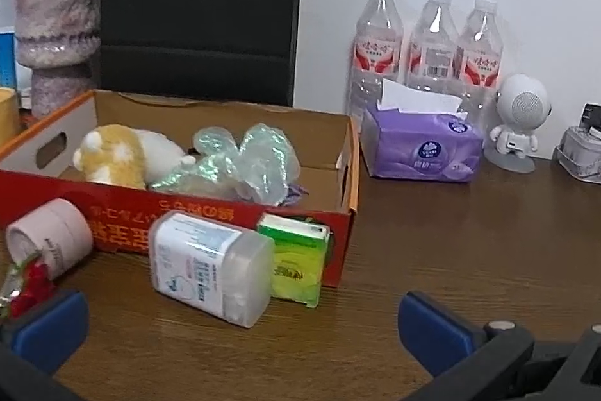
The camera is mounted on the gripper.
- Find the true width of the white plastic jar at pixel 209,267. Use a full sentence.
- The span of the white plastic jar at pixel 209,267 from edge to edge is 3.6 inches.
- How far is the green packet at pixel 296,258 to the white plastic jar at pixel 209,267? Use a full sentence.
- Going straight from the green packet at pixel 296,258 to the white plastic jar at pixel 209,267 covers 2.5 inches.
